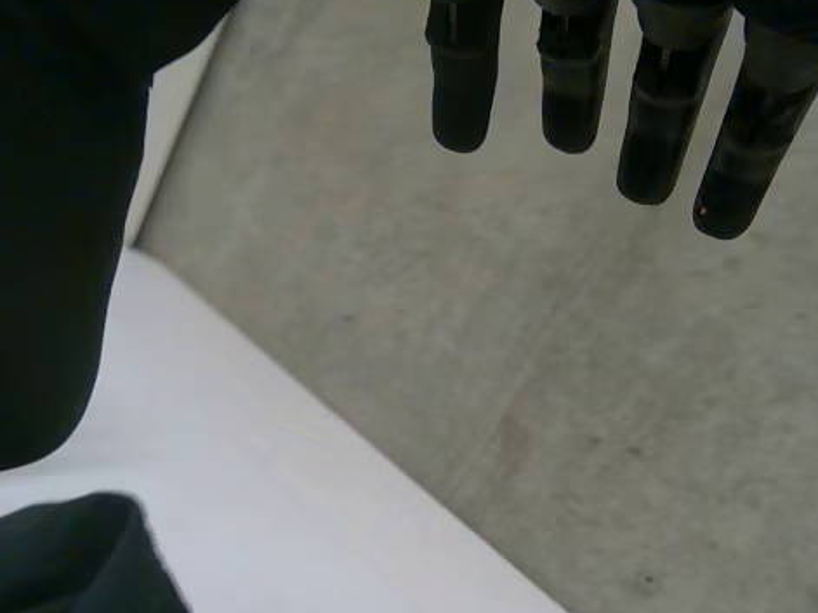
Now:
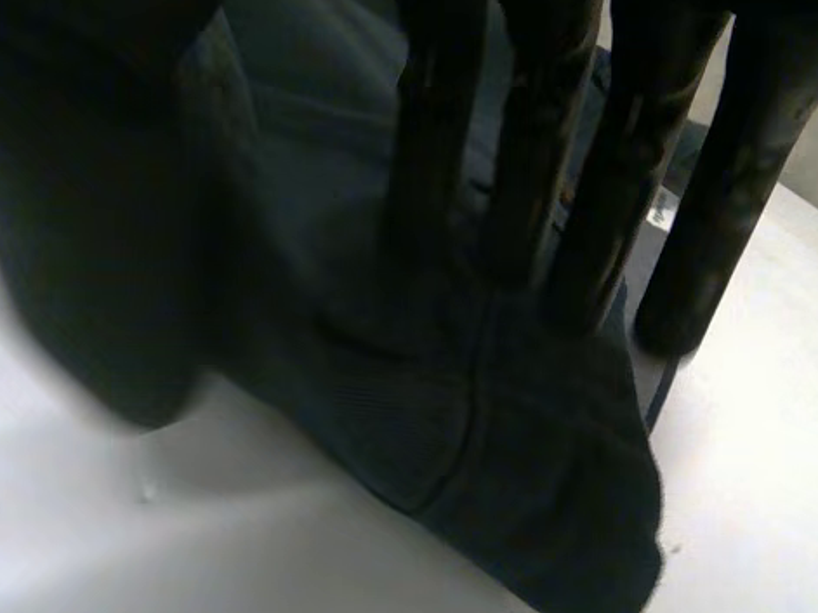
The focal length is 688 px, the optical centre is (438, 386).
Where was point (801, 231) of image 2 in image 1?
[462, 579]
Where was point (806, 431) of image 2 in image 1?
out of view
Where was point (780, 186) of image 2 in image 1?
[454, 524]
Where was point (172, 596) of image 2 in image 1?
out of view
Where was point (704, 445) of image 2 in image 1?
out of view
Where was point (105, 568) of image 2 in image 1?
out of view
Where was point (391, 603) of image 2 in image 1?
out of view
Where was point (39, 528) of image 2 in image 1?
out of view
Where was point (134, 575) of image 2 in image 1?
out of view
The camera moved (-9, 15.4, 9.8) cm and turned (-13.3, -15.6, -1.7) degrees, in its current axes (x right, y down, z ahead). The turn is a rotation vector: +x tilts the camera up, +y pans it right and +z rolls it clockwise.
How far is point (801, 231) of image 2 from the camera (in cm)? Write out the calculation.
Same point in image 1: (462, 579)
Lens distortion: small
With the camera's turn undone = (462, 579) rotated by (13.3, 15.6, 1.7) degrees = (649, 422)
Shift in y = 422 − 231 = 191 px
Pixels from centre = 422 − 386 = 36 px
Depth = (focal length × move down − pixels from centre × move ahead) / shift = (688 × 15.4 − 36 × 9.8) / 191 = (10595.2 − 352.8) / 191 = 10242.4 / 191 = 53.6 cm
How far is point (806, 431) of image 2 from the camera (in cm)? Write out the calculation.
Same point in image 1: out of view, so can't triangulate
Depth ≈ 37.2 cm
